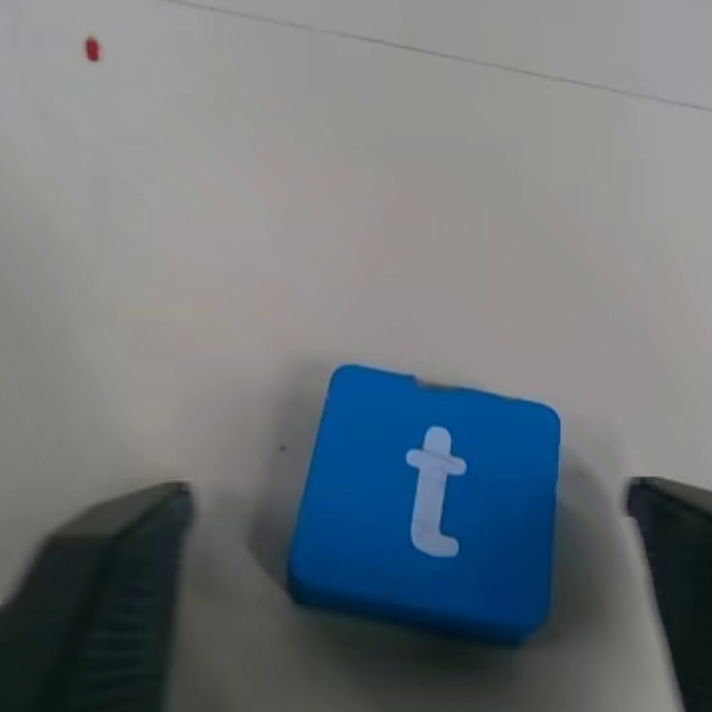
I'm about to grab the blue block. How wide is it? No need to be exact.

30 millimeters

